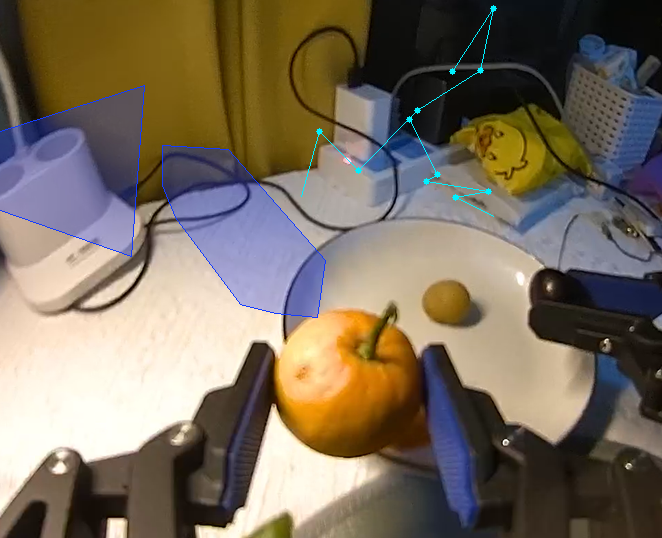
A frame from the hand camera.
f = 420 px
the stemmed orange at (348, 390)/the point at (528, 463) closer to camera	The point at (528, 463)
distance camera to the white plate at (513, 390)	21.0 centimeters
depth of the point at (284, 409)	9.9 centimeters
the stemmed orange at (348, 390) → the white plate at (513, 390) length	15.6 centimeters
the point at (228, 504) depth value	6.4 centimeters
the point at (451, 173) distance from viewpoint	35.8 centimeters
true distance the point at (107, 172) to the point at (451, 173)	29.4 centimeters
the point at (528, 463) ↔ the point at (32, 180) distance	28.9 centimeters
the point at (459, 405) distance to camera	8.1 centimeters
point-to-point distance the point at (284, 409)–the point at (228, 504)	3.7 centimeters
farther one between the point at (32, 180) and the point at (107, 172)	The point at (107, 172)
